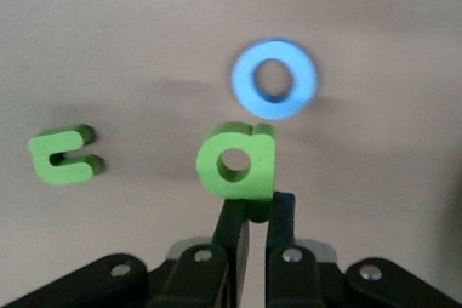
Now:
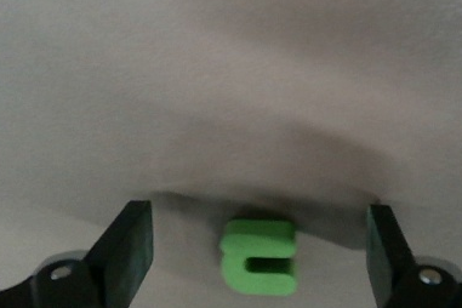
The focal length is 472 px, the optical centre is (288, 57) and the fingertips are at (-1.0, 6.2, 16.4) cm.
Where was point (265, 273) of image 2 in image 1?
[66, 165]
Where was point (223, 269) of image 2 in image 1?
[35, 166]
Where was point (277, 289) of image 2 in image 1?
[77, 177]
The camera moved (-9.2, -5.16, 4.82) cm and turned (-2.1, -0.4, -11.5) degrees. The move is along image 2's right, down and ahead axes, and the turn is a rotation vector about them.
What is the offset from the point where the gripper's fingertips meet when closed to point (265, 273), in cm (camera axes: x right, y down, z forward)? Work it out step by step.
Match in image 1: (66, 165)
Lens distortion: small
Corrected for the turn = (66, 165) rotated by (2.1, 0.4, 11.5) degrees = (56, 101)
Parallax in x = 56 - 265 = -209 px
Pixels from centre = 56 - 288 = -232 px
Depth = (focal length * move right - pixels from centre * move ahead) / parallax = (472 * (-9.2) - (-232) * 4.82) / (-209) = (-4342.4 - (-1118.24)) / (-209) = -3224.16 / (-209) = 15.4 cm
Right of the camera = (x - centre x) * depth / focal length = (265 - 288) * 15.4 / 472 = -0.8 cm
Down from the camera = (y - centre y) * depth / focal length = (273 - 57) * 15.4 / 472 = 7.0 cm
From the fingertips = (right, down, depth) - fingertips = (-0.8, 7.0, 15.4) - (-1.0, 6.2, 16.4) = (0.2, 0.8, -1.0) cm
Between the fingers? yes
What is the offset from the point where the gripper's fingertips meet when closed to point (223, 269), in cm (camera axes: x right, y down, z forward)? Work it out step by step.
Match in image 1: (35, 166)
Lens distortion: small
Corrected for the turn = (35, 166) rotated by (2.1, 0.4, 11.5) degrees = (26, 96)
Parallax in x = 26 - 223 = -197 px
Pixels from centre = 26 - 288 = -262 px
Depth = (focal length * move right - pixels from centre * move ahead) / parallax = (472 * (-9.2) - (-262) * 4.82) / (-197) = (-4342.4 - (-1262.84)) / (-197) = -3079.56 / (-197) = 15.6 cm
Right of the camera = (x - centre x) * depth / focal length = (223 - 288) * 15.6 / 472 = -2.1 cm
Down from the camera = (y - centre y) * depth / focal length = (269 - 57) * 15.6 / 472 = 7.0 cm
From the fingertips = (right, down, depth) - fingertips = (-2.1, 7.0, 15.6) - (-1.0, 6.2, 16.4) = (-1.1, 0.8, -0.8) cm
Between the fingers? yes
